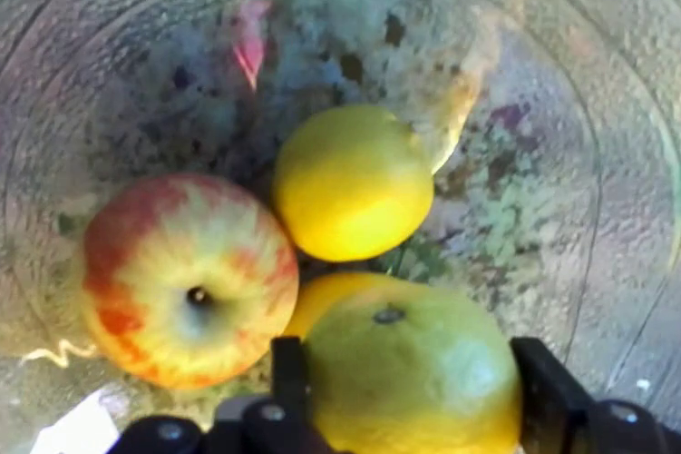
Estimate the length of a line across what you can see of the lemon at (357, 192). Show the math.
Actual size ≈ 5.9 cm
Edge pixels: (313, 116), (390, 249)
Size in the image = √((390 − 313)² + (249 − 116)²) = 154 px
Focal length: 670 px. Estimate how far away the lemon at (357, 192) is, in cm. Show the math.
Distance = focal length × actual size / size in the image = 670 × 5.9 / 154 = 25.7 cm
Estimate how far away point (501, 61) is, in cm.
26.6
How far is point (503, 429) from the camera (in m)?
0.148
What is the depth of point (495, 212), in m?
0.295
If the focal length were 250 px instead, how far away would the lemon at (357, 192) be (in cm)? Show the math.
Distance = focal length × actual size / size in the image = 250 × 5.9 / 154 = 9.6 cm
